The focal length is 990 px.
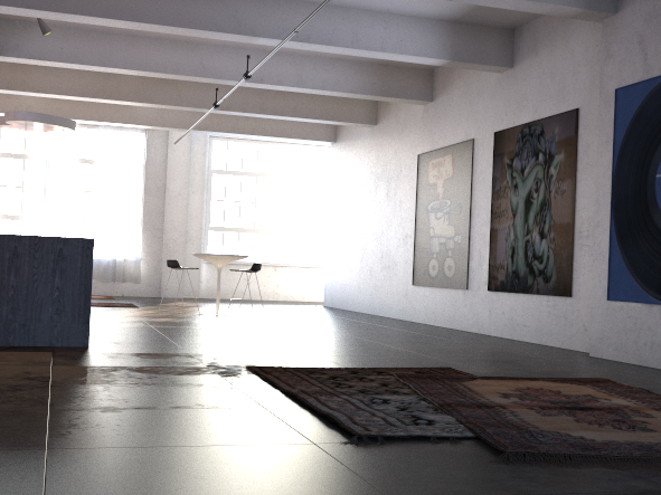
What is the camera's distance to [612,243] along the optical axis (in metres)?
9.60

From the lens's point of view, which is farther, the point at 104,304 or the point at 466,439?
the point at 104,304

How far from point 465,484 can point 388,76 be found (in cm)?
1216

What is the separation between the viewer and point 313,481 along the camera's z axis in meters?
3.61

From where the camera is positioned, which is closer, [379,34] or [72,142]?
[379,34]

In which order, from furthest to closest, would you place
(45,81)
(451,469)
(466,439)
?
(45,81) > (466,439) > (451,469)

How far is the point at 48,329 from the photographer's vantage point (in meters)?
8.89

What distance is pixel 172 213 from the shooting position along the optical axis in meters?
22.7

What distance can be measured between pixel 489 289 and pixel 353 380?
255 inches

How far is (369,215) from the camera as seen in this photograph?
60.3ft

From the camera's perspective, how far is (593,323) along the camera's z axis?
32.5 feet

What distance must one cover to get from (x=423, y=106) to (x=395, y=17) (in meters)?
3.72

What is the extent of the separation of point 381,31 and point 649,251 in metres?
4.78

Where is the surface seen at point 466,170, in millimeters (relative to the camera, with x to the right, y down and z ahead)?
(1930, -1093, 13910)

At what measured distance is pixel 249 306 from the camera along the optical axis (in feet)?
63.6

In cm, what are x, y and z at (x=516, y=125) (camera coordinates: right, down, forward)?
(235, -155, 1243)

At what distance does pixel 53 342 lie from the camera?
890 centimetres

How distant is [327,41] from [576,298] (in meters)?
4.29

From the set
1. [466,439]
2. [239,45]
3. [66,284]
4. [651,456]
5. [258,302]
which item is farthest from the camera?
[258,302]

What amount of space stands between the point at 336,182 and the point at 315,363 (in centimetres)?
1289

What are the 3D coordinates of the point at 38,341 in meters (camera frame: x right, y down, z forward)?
(-2.52, 0.82, 8.87)

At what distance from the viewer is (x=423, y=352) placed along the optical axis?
31.7 feet

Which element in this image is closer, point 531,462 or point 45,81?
point 531,462
